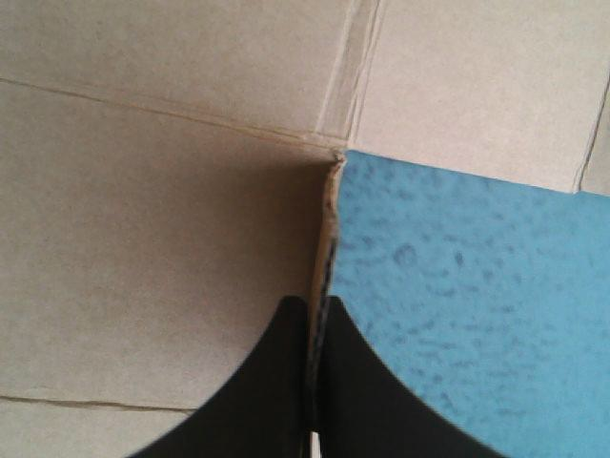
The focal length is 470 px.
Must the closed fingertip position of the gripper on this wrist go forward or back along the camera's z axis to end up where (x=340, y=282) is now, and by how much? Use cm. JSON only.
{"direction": "forward", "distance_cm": 5.6}

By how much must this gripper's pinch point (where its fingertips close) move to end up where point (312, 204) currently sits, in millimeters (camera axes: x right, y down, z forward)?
(2, -33, 46)

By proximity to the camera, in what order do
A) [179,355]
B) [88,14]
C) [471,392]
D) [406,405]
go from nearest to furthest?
1. [406,405]
2. [88,14]
3. [179,355]
4. [471,392]

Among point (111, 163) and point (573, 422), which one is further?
point (573, 422)

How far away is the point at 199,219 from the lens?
6.36 inches

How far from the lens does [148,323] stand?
0.17m

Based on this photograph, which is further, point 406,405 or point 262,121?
point 262,121

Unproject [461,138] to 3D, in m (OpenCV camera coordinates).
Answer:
(0.059, -0.025, 0.177)

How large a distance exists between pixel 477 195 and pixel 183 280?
115mm

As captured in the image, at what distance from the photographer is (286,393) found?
0.252ft

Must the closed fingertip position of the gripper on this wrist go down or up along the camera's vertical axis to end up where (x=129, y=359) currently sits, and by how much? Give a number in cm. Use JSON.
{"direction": "down", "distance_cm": 2.2}

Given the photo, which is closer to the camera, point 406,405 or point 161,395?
point 406,405

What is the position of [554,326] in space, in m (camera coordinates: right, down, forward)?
(0.110, 0.053, 0.210)

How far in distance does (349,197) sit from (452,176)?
0.04 meters

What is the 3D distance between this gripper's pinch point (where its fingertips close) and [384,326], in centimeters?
7.4

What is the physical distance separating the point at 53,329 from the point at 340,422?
0.13 metres

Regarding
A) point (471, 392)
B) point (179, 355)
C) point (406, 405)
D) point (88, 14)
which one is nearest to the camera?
point (406, 405)

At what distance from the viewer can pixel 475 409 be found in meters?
0.21

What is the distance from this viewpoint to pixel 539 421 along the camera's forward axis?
221 millimetres

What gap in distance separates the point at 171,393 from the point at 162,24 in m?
0.13

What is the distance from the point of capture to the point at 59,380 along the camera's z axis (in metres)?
0.16

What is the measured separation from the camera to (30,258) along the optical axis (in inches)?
6.00

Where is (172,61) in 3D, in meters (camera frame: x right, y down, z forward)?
(-0.041, -0.045, 0.148)

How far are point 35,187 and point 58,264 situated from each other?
26mm

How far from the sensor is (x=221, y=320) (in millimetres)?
172

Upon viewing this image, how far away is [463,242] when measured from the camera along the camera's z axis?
0.19 meters

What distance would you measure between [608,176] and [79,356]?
0.22 m
